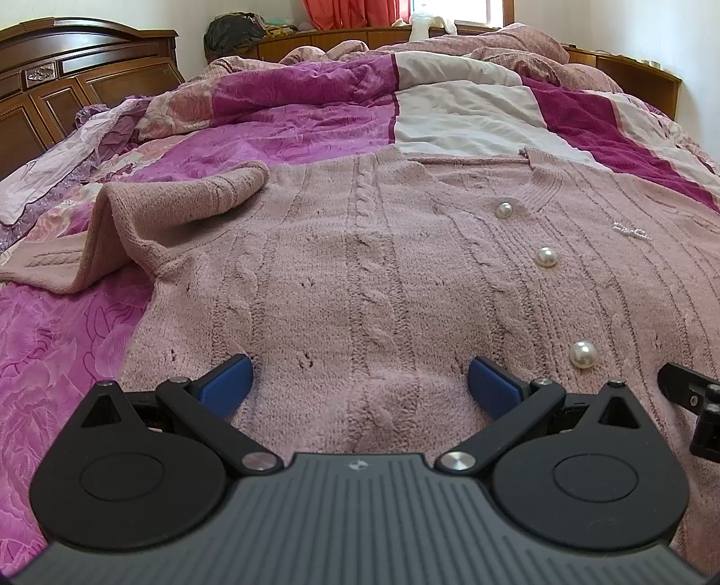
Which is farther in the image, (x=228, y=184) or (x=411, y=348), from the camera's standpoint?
(x=228, y=184)

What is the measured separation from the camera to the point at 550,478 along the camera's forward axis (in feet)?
0.158

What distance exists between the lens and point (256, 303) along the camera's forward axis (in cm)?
17.1

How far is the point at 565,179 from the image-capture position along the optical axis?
0.925ft

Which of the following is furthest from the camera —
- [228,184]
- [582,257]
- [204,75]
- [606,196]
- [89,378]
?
[204,75]

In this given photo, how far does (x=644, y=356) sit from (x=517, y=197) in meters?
0.169

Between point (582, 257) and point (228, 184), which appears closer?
point (582, 257)

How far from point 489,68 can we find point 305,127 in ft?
1.406

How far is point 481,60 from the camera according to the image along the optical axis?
2.211 ft

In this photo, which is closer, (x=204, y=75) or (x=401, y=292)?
(x=401, y=292)

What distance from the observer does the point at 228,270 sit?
19.0cm

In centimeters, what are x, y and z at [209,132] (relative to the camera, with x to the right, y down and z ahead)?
(-30.6, -30.5, 58.7)

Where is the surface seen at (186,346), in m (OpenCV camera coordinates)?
(-0.087, 0.032, 0.151)

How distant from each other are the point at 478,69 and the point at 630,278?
2.064 feet

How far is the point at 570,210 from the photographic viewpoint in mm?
234

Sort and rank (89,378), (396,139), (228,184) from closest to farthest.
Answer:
(89,378), (228,184), (396,139)

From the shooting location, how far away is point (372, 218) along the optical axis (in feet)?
0.783

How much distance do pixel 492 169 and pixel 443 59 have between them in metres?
0.466

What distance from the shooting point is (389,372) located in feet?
0.458

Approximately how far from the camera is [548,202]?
246mm

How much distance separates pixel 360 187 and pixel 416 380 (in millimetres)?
198

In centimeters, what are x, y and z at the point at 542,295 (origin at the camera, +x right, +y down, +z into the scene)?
(9.5, 0.7, 15.7)

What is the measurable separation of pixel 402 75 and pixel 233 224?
0.562 m
